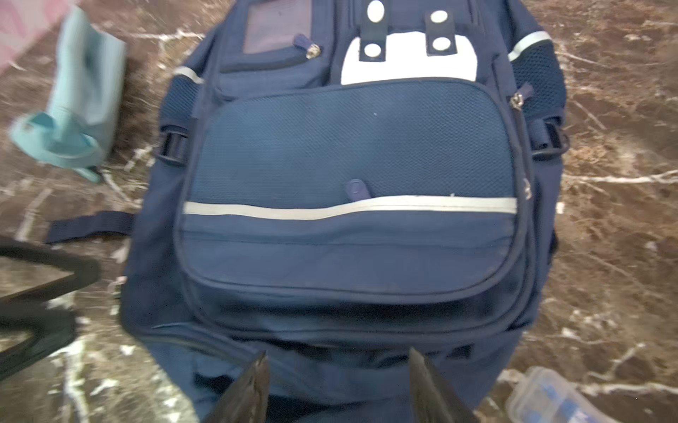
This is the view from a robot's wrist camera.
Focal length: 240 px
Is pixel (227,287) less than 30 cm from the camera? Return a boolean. true
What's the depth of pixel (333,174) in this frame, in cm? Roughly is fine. 17 cm
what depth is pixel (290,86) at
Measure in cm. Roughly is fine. 22 cm
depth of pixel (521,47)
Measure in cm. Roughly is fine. 22 cm
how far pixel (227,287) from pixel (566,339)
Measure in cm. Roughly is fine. 25 cm
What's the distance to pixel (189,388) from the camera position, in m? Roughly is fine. 0.14 m
